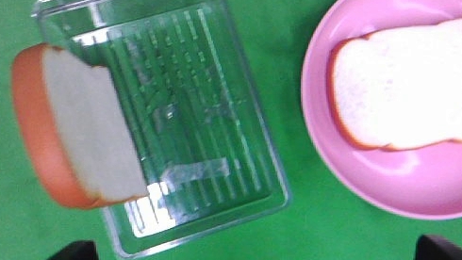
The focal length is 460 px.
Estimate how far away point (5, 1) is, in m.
0.373
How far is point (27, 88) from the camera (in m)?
0.245
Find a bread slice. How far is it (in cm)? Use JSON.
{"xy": [406, 89], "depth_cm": 38.4}
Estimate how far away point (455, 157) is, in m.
0.407
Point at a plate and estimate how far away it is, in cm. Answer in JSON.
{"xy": [442, 181], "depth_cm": 40.4}
